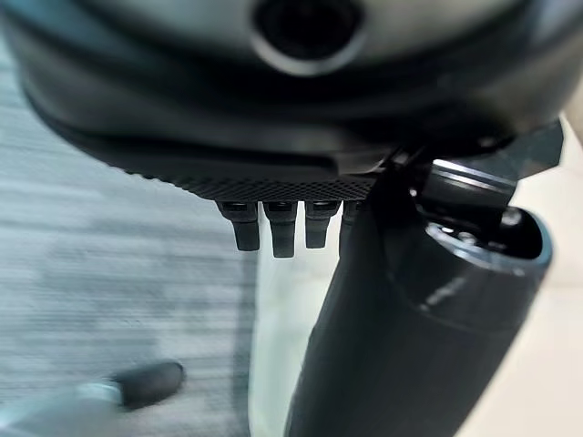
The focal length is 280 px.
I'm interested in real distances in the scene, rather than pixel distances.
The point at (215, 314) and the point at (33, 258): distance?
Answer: 14.3 inches.
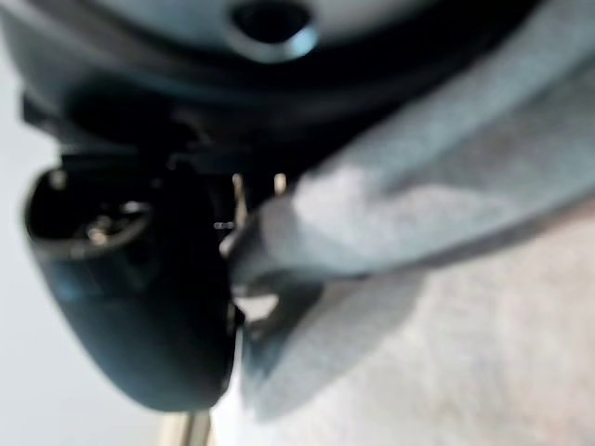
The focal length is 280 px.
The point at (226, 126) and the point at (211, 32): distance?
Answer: 0.7 inches.
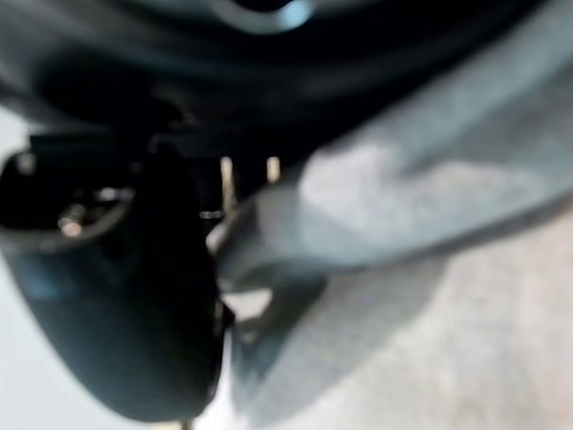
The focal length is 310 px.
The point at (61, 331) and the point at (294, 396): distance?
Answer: 2.3 inches.
